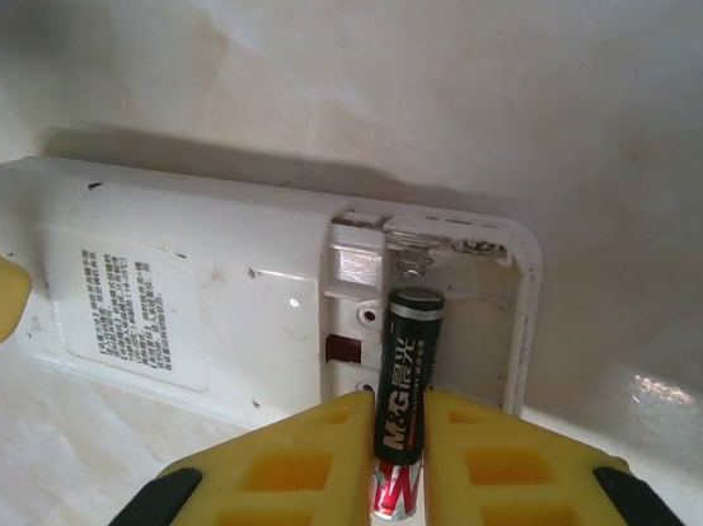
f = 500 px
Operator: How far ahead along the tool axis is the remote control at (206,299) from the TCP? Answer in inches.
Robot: 0.5 inches.
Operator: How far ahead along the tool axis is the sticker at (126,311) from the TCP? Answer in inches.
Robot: 0.8 inches.
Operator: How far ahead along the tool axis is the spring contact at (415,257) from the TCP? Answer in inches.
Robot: 0.5 inches.
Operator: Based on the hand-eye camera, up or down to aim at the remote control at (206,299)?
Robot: Up.
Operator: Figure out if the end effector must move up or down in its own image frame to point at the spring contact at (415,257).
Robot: Up.
